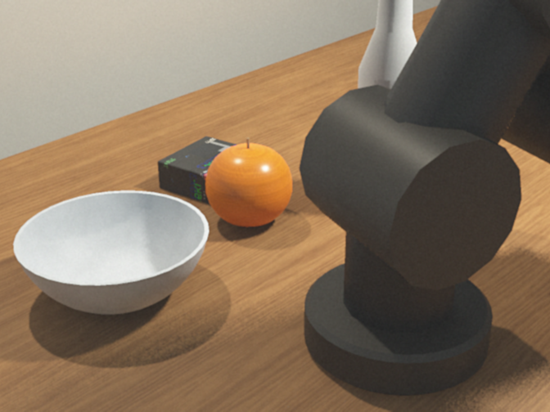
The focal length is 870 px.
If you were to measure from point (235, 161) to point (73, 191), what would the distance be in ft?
0.66

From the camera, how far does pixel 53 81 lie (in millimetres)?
1118

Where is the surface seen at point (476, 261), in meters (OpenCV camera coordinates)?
(0.134, 0.037, 0.575)

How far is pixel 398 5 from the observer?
0.75 meters

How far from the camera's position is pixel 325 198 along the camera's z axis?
59.6cm

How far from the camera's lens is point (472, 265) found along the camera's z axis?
57.5 centimetres

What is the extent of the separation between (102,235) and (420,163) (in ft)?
1.11

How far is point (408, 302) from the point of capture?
0.59 metres

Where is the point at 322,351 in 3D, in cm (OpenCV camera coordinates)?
(3.3, 10.3, 61.3)

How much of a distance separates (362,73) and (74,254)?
300 mm

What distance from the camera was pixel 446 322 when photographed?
0.61 metres

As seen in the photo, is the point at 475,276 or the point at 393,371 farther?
the point at 475,276

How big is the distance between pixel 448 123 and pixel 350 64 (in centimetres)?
70.7

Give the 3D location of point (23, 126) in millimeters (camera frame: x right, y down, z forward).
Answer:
(-319, -101, 1105)

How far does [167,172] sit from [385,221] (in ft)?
1.26

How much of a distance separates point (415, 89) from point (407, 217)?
87 mm

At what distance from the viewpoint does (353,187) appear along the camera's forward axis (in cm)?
56.0

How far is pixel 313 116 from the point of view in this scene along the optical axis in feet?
3.48

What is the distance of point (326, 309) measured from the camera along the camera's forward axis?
2.065ft
